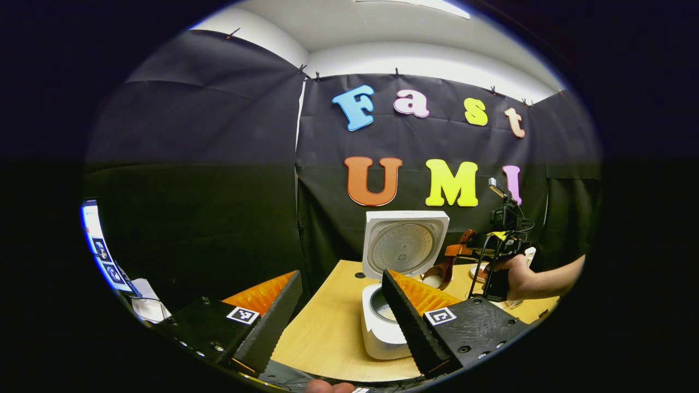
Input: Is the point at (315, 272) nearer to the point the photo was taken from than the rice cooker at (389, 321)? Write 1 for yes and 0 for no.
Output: 0
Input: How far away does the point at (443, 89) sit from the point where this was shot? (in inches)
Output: About 30.3 in
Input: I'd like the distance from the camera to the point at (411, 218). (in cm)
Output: About 38.8 cm
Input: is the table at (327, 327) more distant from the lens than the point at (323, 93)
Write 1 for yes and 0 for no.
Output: 0
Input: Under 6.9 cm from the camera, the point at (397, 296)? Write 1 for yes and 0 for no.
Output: 0
